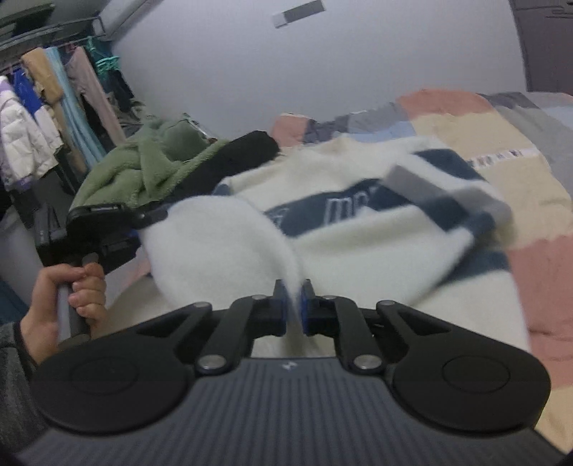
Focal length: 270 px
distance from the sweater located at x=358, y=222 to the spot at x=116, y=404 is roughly 10 inches
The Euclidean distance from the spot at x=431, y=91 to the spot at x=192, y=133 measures 30 inches.
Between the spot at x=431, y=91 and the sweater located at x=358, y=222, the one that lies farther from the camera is the spot at x=431, y=91.
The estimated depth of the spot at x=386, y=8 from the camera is 43 inches.
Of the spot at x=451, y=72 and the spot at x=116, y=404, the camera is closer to the spot at x=116, y=404.
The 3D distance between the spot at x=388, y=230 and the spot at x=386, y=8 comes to 63 inches.
